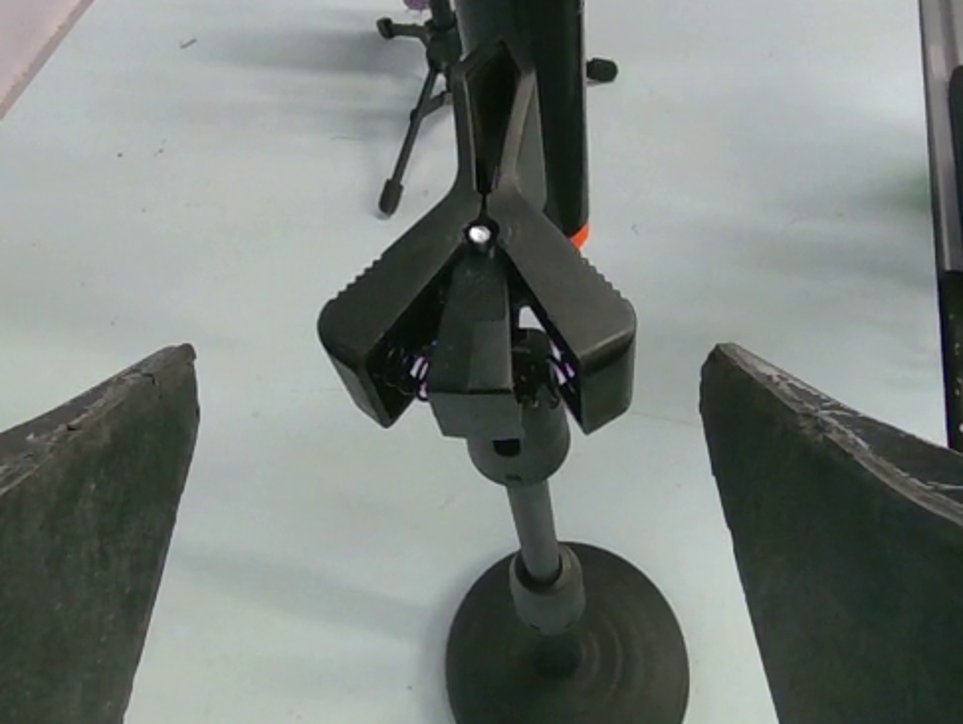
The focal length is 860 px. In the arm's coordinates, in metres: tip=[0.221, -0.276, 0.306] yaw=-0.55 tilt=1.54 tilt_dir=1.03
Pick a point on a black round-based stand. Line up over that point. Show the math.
Black round-based stand: pixel (623, 687)
Spot straight below the gripper: (448, 366)
Error right in the image ≈ 0.024 m
Error up in the image ≈ 0.007 m, after correcting for the viewing angle (in raw pixels, the point is below the landing spot)
Image right, in the arm's axes = (cos(yaw), sin(yaw)) = (cos(-0.55), sin(-0.55)) = (0.853, -0.523)
Image up, in the arm's axes = (-sin(yaw), cos(yaw)) = (0.523, 0.853)
Move = error right · image right + error up · image up = 0.024 · (0.853, -0.523) + 0.007 · (0.523, 0.853) = (0.024, -0.007) m
Target = tip + move = (0.221, -0.276) + (0.024, -0.007) = (0.245, -0.283) m
Length of the move = √(0.024² + (-0.007)²) = 0.025 m
Already lined up (within 0.02 m)? 0.025 ≥ 0.02, so no
